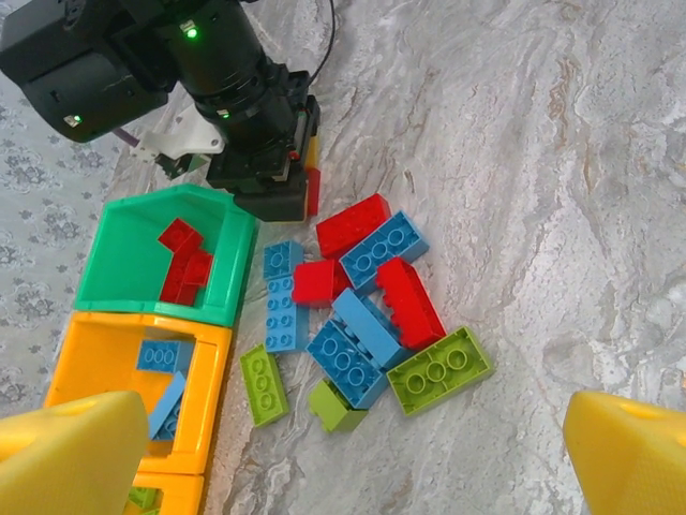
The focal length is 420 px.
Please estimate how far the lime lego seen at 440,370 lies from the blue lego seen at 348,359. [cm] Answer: Straight-line distance, the lime lego seen at 440,370 to the blue lego seen at 348,359: 6.7 cm.
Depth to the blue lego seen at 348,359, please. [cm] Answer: By my estimate, the blue lego seen at 348,359 is 30.7 cm from the camera.
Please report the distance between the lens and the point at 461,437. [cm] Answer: The estimated depth of the point at 461,437 from the camera is 27.2 cm.
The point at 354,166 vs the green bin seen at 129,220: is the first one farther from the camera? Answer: no
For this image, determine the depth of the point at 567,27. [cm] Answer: The distance from the camera to the point at 567,27 is 31.9 cm.
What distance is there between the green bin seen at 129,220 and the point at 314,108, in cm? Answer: The distance separating the green bin seen at 129,220 and the point at 314,108 is roughly 25.6 cm.
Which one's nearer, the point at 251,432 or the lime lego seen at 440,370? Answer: From the camera's viewpoint, the closer of the point at 251,432 and the lime lego seen at 440,370 is the lime lego seen at 440,370.
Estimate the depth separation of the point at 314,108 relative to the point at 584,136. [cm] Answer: From the viewpoint, the point at 314,108 is farther than the point at 584,136 by approximately 4.8 cm.
